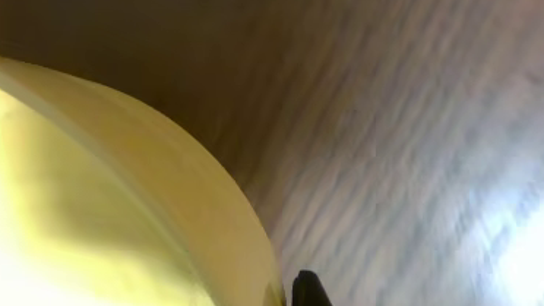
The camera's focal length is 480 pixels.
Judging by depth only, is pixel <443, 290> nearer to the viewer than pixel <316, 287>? No.
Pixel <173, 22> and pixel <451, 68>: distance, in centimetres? 6.7cm.
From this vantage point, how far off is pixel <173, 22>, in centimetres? 11.5cm.
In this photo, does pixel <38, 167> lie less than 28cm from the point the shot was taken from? Yes.
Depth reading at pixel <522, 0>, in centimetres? 10.0cm.
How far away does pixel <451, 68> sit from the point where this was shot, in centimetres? 10.7cm.
